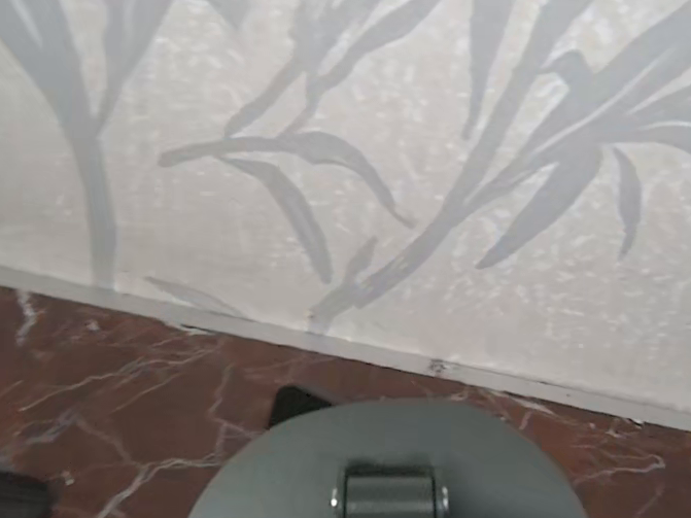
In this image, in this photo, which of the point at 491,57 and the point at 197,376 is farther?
the point at 197,376

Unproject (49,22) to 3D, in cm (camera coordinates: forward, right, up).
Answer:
(53.6, -21.8, 16.6)

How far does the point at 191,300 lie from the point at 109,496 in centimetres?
20.5

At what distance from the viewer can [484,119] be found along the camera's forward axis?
0.520 metres

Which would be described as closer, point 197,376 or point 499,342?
point 197,376

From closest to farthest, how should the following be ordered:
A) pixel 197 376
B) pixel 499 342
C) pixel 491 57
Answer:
pixel 491 57, pixel 197 376, pixel 499 342

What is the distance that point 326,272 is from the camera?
2.049ft

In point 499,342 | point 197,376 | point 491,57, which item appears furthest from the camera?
point 499,342

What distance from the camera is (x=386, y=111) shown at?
0.529 m

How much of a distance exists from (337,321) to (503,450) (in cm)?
51.3

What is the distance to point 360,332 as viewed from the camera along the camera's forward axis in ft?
2.152

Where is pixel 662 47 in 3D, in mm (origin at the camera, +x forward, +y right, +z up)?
(466, 221, 136)

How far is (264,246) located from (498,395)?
0.240 metres

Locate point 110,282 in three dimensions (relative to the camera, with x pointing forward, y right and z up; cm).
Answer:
(67.2, -21.7, -2.1)

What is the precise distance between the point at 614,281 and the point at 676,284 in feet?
0.168

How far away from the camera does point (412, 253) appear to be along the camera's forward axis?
0.598 metres

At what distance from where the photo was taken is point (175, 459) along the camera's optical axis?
1.726ft

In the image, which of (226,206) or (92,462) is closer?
(92,462)

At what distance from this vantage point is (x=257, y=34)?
1.684ft

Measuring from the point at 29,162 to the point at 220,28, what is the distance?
0.710ft

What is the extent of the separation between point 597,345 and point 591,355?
12 millimetres

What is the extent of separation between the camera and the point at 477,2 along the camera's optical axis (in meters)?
0.472

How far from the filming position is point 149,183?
604 mm
